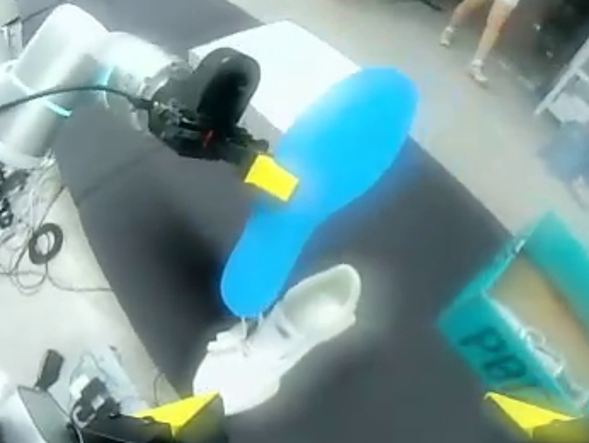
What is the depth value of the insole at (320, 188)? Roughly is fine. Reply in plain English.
The insole at (320, 188) is at a depth of 12 in.
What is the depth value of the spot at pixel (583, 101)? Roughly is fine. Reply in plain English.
The spot at pixel (583, 101) is at a depth of 79 in.
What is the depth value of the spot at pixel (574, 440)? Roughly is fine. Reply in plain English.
The spot at pixel (574, 440) is at a depth of 2 in.
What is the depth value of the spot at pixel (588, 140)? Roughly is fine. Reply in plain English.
The spot at pixel (588, 140) is at a depth of 66 in.
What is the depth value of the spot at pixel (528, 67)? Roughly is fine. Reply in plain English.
The spot at pixel (528, 67) is at a depth of 110 in.
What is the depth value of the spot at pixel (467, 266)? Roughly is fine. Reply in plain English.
The spot at pixel (467, 266) is at a depth of 25 in.
